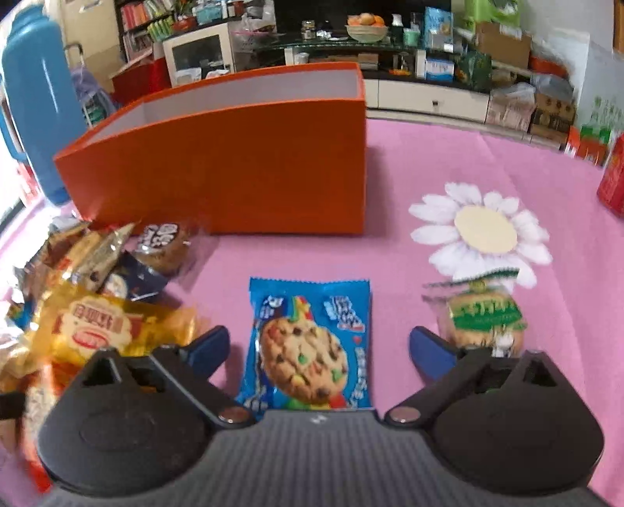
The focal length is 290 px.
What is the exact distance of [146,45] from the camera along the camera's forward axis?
1.360 metres

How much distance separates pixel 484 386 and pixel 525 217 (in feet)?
0.728

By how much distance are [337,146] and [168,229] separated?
0.134 metres

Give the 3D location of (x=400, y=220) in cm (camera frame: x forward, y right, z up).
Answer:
(22.8, 6.3, 3.1)

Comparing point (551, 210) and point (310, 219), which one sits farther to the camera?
point (551, 210)

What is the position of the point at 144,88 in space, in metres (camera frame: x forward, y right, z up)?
(1.327, -1.113, 1.073)

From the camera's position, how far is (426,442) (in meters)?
0.046

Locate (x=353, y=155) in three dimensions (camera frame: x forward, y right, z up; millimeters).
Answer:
(168, 19, 63)

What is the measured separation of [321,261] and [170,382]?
5.68 inches

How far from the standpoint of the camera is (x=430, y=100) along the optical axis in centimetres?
120.3

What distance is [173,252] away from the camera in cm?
18.5

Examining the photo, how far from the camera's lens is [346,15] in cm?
116.9

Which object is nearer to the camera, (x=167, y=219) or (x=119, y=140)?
(x=119, y=140)

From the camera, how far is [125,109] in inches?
10.35

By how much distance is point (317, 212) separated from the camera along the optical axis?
0.202 metres

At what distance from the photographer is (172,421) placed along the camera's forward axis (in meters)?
0.048

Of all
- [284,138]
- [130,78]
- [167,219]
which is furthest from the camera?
[130,78]

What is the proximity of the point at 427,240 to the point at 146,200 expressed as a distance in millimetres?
226

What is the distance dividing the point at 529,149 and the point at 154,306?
1.622 feet

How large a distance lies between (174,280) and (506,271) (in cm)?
22.9

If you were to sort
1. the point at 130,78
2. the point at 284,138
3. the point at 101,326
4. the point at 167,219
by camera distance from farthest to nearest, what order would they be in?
the point at 130,78, the point at 167,219, the point at 284,138, the point at 101,326

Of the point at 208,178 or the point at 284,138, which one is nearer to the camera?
the point at 284,138

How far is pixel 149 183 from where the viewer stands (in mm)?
189
